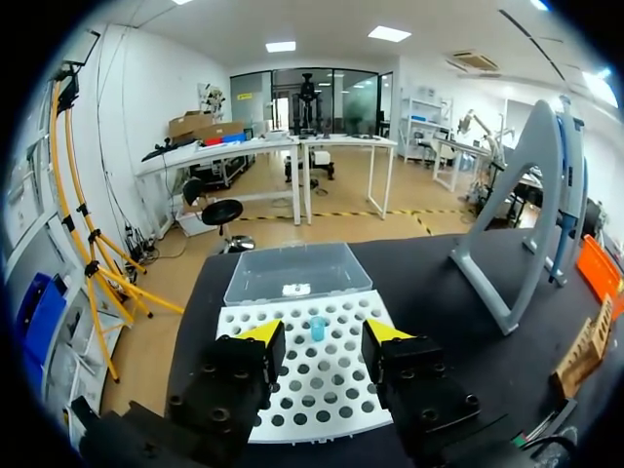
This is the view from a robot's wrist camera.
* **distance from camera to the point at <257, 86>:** 159.4 inches
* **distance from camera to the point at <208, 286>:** 9.7 inches
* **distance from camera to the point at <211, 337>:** 7.4 inches
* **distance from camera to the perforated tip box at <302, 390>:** 3.9 inches
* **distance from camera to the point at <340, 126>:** 195.2 inches
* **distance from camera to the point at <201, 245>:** 63.1 inches
